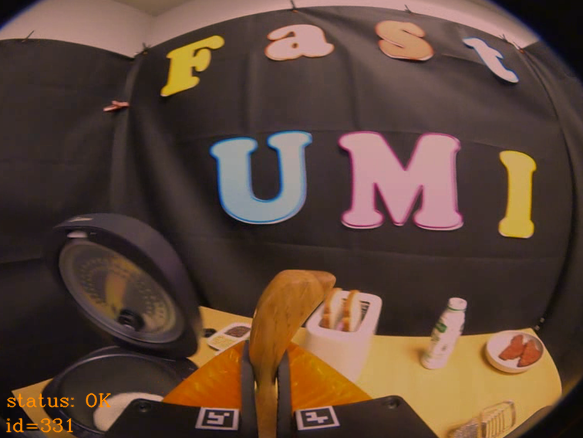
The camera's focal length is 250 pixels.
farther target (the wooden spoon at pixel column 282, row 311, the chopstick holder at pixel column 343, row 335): The chopstick holder.
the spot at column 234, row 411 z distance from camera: 2.3 inches.
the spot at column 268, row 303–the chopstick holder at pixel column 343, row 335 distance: 14.0 inches.
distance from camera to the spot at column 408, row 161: 25.5 inches.
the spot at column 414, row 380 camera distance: 15.0 inches.
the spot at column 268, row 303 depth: 4.2 inches.
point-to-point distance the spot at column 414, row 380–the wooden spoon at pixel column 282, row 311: 20.8 inches.
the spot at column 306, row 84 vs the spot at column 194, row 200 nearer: The spot at column 306, row 84.
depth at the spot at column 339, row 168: 27.5 inches.
